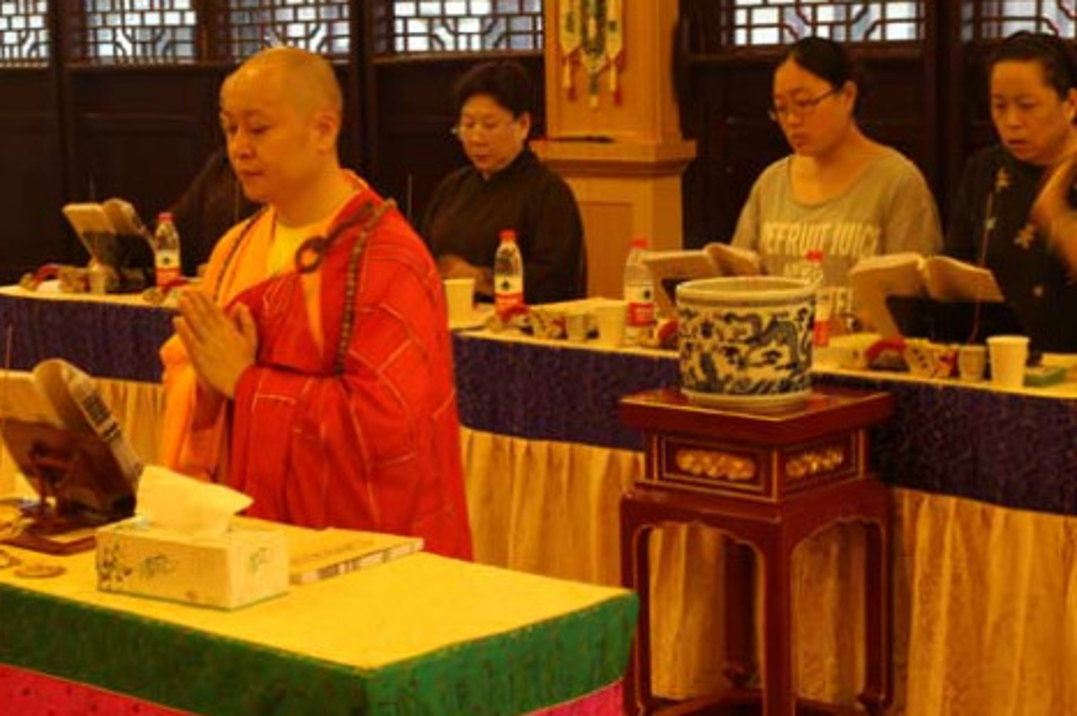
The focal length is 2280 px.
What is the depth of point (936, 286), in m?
4.461
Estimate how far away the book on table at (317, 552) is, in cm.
297.7
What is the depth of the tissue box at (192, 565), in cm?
280.9
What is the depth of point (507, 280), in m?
5.328
